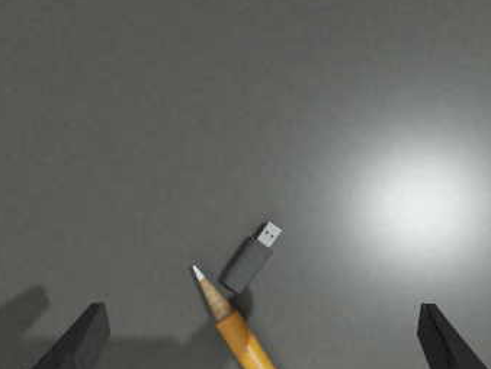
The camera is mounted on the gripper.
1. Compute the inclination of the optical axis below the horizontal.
Approximately 85°.
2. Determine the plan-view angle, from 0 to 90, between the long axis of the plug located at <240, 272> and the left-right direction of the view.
Approximately 54°.
